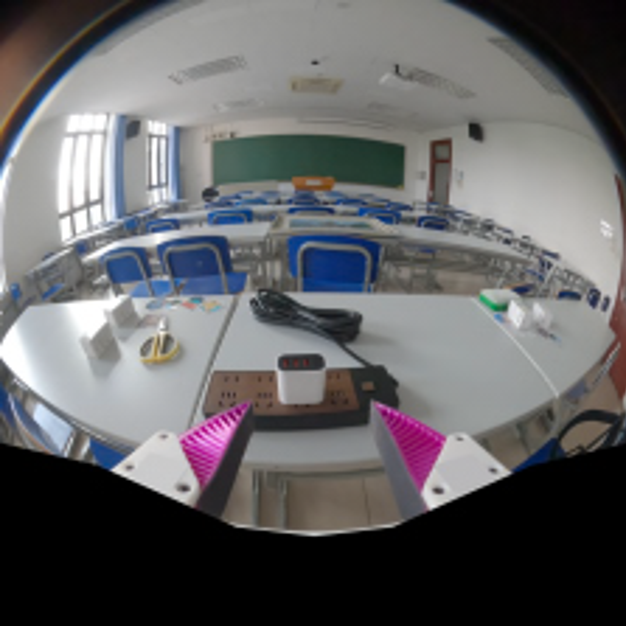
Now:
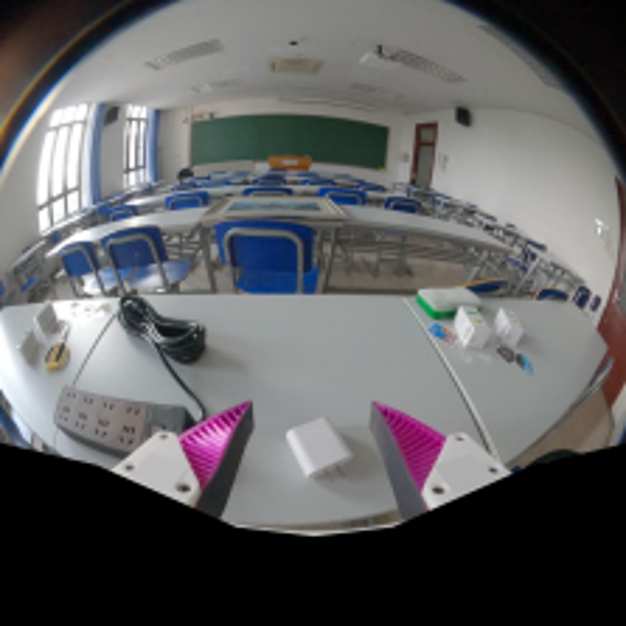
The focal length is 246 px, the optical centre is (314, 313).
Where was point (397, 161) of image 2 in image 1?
[414, 179]
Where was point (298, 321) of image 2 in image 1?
[412, 312]
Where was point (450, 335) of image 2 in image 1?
[507, 321]
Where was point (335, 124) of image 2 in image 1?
[353, 144]
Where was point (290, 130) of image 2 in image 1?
[311, 150]
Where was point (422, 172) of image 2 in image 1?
[439, 189]
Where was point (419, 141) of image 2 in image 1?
[435, 158]
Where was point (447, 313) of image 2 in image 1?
[503, 305]
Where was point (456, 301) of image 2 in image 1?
[508, 297]
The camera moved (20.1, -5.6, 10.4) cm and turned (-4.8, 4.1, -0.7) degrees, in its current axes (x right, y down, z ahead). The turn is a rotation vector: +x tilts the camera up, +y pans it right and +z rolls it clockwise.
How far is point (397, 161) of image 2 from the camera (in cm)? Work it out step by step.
In image 1: (414, 179)
Lens distortion: too large to triangulate
Depth by eye ≈ 599.8 cm
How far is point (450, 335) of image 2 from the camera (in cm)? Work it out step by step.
In image 1: (507, 321)
Lens distortion: too large to triangulate
Depth by eye ≈ 40.7 cm
